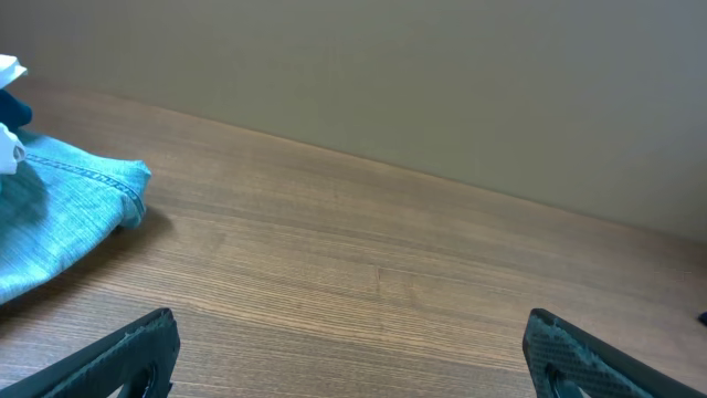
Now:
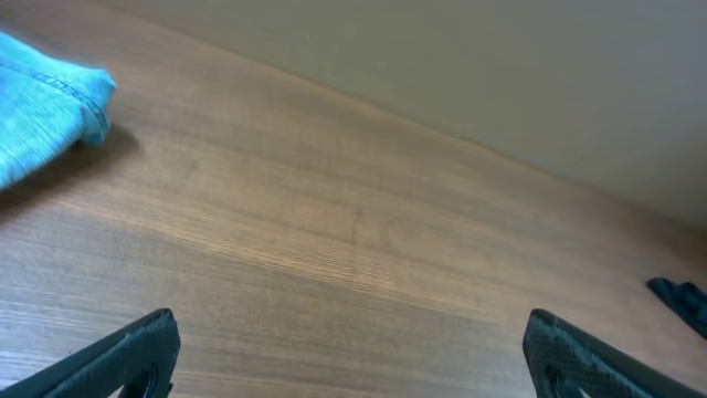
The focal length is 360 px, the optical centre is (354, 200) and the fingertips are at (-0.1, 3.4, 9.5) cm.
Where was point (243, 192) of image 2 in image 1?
[268, 260]
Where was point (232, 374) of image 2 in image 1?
out of view
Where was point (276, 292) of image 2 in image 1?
[306, 356]
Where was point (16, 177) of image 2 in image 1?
[65, 265]
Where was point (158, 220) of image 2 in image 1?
[190, 293]
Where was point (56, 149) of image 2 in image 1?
[100, 236]
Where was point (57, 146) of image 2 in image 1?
[101, 233]
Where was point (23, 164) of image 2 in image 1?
[72, 252]
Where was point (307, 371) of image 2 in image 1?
out of view
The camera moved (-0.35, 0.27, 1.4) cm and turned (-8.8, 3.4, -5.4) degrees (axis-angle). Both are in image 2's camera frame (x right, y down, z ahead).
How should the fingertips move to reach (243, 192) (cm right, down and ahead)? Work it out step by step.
In image 1: (268, 260)
Lens distortion: small
With the camera's turn undone = (268, 260) rotated by (8.8, -3.4, 5.4) degrees = (244, 195)
Shift in y = 195 - 192 = 3 px, too small to triangulate
Depth: about 33.3 cm
Right of the camera = (x - centre x) * depth / focal length = (243 - 354) * 33.3 / 360 = -10.3 cm
Down from the camera = (y - centre y) * depth / focal length = (192 - 200) * 33.3 / 360 = -0.7 cm
From the fingertips = (right, down, depth) - fingertips = (-10.3, -0.7, 33.3) - (-0.1, 3.4, 9.5) = (-10.2, -4.1, 23.8) cm
Between the fingers? no
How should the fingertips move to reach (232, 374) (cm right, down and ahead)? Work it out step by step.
In image 1: out of view, so can't triangulate
Depth: about 21.7 cm
Right of the camera = (x - centre x) * depth / focal length = (232 - 354) * 21.7 / 360 = -7.4 cm
Down from the camera = (y - centre y) * depth / focal length = (374 - 200) * 21.7 / 360 = 10.5 cm
From the fingertips = (right, down, depth) - fingertips = (-7.4, 10.5, 21.7) - (-0.1, 3.4, 9.5) = (-7.3, 7.1, 12.2) cm
Between the fingers? no
